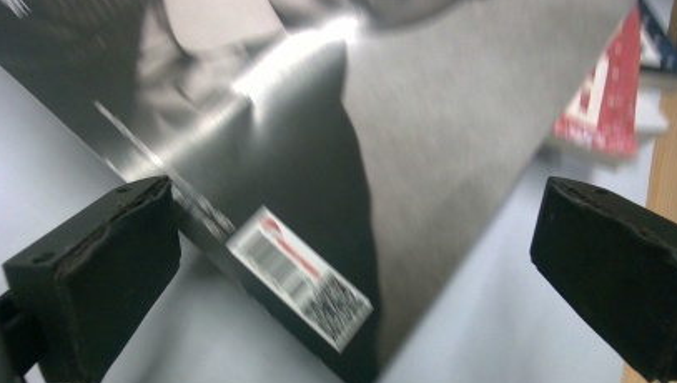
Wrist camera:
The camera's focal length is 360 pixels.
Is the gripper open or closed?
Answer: The gripper is open, with its two fingers wide apart.
What distance separates the point seen at (313, 144) from pixel (446, 372)?
Answer: Close to 8.1 cm.
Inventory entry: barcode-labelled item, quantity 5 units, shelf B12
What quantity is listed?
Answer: 5 units
What's the depth of the point seen at (313, 144) in this frame?
Answer: That's 11.7 cm.
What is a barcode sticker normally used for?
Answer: Scanning to identify an item.
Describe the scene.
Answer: A shiny, dark silvery flat item with a barcode sticker near one edge lies on a pale surface. Two black gripper fingers reach in from the left and right sides. Red, white and dark items sit at the upper right, beside a strip of wood-coloured surface.
